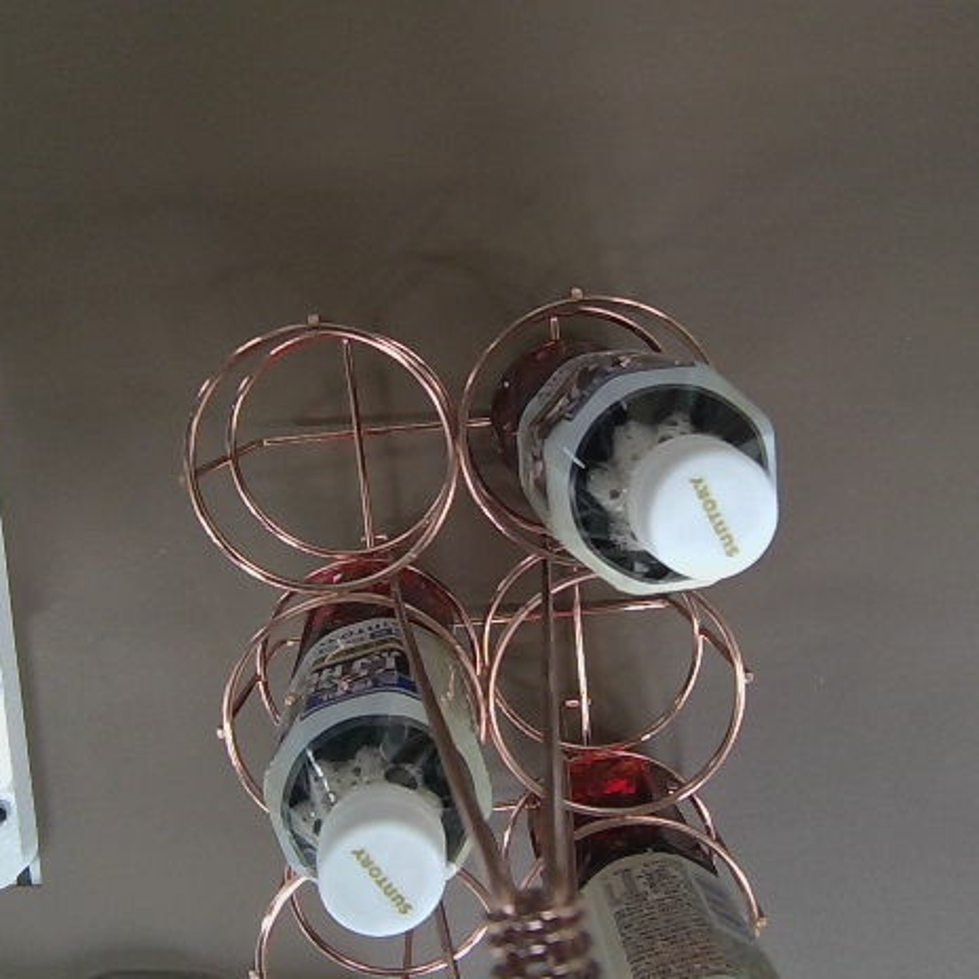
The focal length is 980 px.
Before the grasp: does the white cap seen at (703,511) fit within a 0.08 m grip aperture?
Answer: yep
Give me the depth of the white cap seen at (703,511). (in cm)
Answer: Roughly 23 cm.
